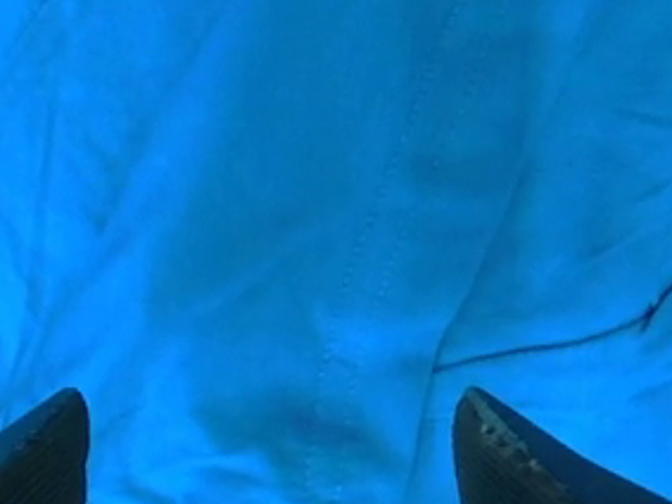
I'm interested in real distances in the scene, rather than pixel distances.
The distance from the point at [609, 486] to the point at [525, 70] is 80 mm.
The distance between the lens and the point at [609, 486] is 104 mm.
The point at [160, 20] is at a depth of 162 mm.
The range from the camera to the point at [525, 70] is 160 mm.
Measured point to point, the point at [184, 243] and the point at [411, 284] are 44 mm apart.
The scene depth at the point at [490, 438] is 132 mm.
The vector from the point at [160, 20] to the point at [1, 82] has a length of 33 mm.
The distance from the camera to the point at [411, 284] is 174 mm.
